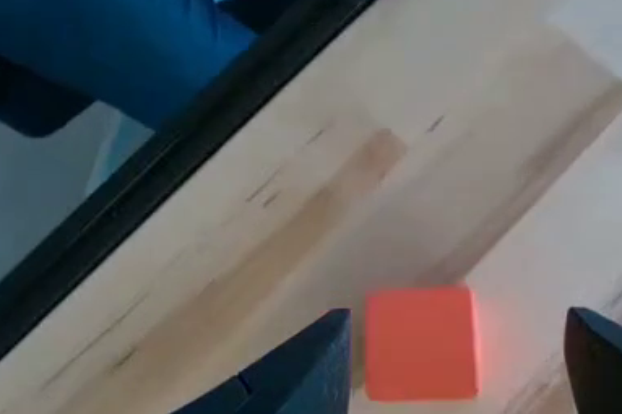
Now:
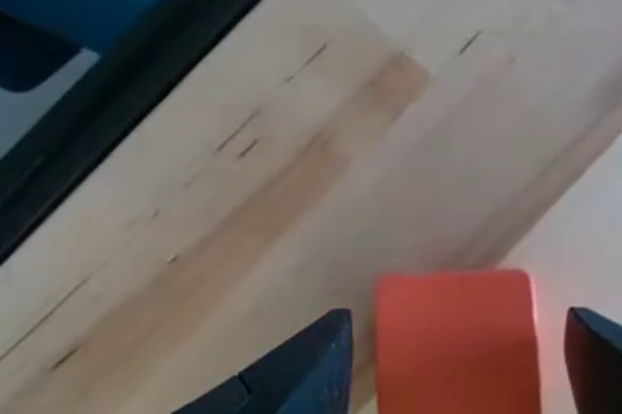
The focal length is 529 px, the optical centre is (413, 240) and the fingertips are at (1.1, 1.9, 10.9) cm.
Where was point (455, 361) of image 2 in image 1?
[423, 348]
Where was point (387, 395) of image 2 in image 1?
[373, 374]
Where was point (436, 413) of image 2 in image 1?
[409, 384]
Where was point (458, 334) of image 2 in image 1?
[425, 329]
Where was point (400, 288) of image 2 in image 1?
[384, 300]
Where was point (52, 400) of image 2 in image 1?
[115, 392]
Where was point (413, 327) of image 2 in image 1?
[393, 327]
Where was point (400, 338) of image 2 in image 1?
[383, 335]
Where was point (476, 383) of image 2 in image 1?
[437, 364]
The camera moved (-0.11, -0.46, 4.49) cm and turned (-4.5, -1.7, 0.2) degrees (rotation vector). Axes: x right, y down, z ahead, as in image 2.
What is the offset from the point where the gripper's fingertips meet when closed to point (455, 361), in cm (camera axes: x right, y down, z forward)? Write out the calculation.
Match in image 1: (423, 348)
Lens distortion: small
With the camera's turn undone = (423, 348) rotated by (4.5, 1.7, -0.2) degrees = (439, 305)
Shift in y = 305 - 361 = -56 px
Pixels from centre = 305 - 240 = 65 px
Depth = (focal length · move down - pixels from centre · move ahead) / shift = (529 · (-0.46) - 65 · 4.49) / (-56) = (-243.34 - 291.85) / (-56) = -535.19 / (-56) = 9.6 cm
Right of the camera = (x - centre x) · depth / focal length = (455 - 413) · 9.6 / 529 = 0.8 cm
Down from the camera = (y - centre y) · depth / focal length = (361 - 240) · 9.6 / 529 = 2.2 cm
Offset = (right, down, depth) - fingertips = (0.8, 2.2, 9.6) - (1.1, 1.9, 10.9) = (-0.3, 0.3, -1.3) cm
Would closing now pinch that exact spot? yes
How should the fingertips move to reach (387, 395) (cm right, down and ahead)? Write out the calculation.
Match in image 1: (373, 374)
Lens distortion: small
With the camera's turn undone = (373, 374) rotated by (4.5, 1.7, -0.2) degrees = (390, 330)
Shift in y = 330 - 395 = -65 px
Pixels from centre = 330 - 240 = 90 px
Depth = (focal length · move down - pixels from centre · move ahead) / shift = (529 · (-0.46) - 90 · 4.49) / (-65) = (-243.34 - 404.1) / (-65) = -647.44 / (-65) = 10.0 cm
Right of the camera = (x - centre x) · depth / focal length = (387 - 413) · 10.0 / 529 = -0.5 cm
Down from the camera = (y - centre y) · depth / focal length = (395 - 240) · 10.0 / 529 = 2.9 cm
Offset = (right, down, depth) - fingertips = (-0.5, 2.9, 10.0) - (1.1, 1.9, 10.9) = (-1.6, 1.0, -0.9) cm
Would closing now pinch that exact spot? yes
